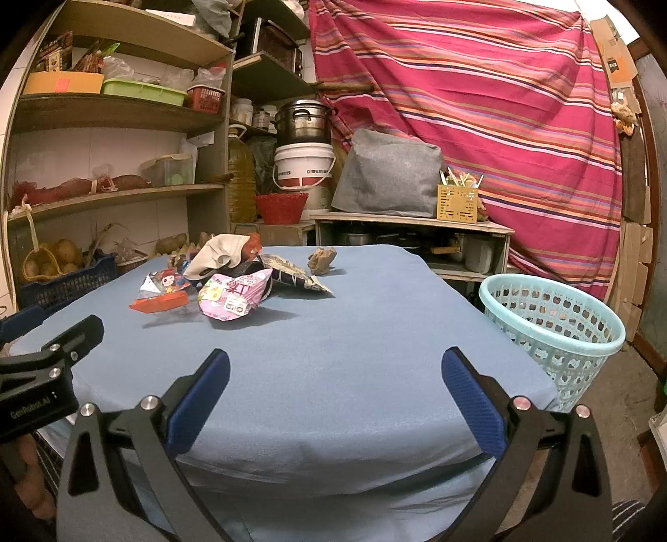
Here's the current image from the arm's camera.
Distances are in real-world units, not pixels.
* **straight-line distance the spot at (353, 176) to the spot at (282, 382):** 104.1 centimetres
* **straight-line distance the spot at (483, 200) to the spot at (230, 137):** 122.9 centimetres
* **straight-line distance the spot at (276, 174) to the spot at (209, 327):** 108.5 centimetres
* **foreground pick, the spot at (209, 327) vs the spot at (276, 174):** The spot at (209, 327)
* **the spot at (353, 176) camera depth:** 108.3 centimetres
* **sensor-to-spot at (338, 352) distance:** 23.3 centimetres
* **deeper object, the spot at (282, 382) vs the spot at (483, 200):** The spot at (483, 200)
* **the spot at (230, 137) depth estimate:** 100.6 centimetres
